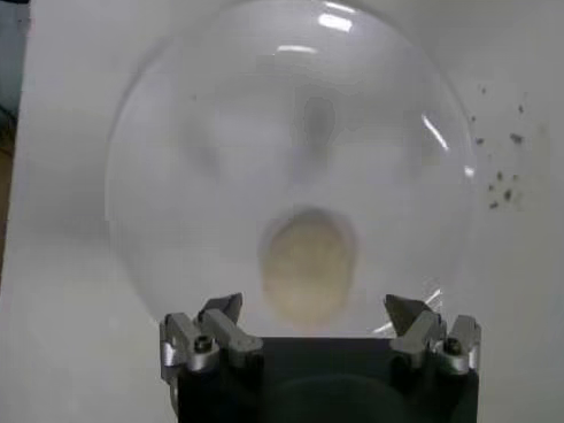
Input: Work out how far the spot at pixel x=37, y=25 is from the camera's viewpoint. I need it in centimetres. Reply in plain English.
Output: Its depth is about 30.7 centimeters.
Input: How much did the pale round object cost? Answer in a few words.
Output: Can't tell from the photo.
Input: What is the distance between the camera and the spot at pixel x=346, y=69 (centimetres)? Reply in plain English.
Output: Its depth is about 32.4 centimeters.
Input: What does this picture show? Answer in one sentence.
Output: A robot gripper is above a clear round dish or cover on a white surface, with a pale, round, bun-like object in view and some dark specks off to the right.
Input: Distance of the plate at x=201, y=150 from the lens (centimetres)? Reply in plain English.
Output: Approximately 31.8 centimeters.
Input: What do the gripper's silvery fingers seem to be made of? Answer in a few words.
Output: Metal, it seems.
